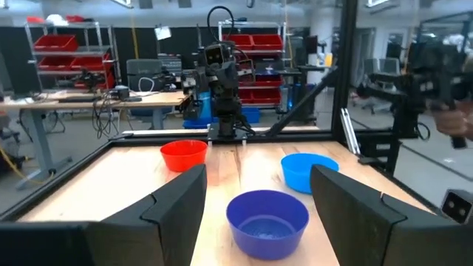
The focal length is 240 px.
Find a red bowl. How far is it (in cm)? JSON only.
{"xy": [186, 148], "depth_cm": 65.1}
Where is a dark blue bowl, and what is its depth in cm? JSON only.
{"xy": [267, 213], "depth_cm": 40.0}
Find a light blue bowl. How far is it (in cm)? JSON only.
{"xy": [298, 162], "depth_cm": 55.5}
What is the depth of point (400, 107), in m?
0.783
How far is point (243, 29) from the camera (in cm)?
430.1
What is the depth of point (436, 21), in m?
3.775
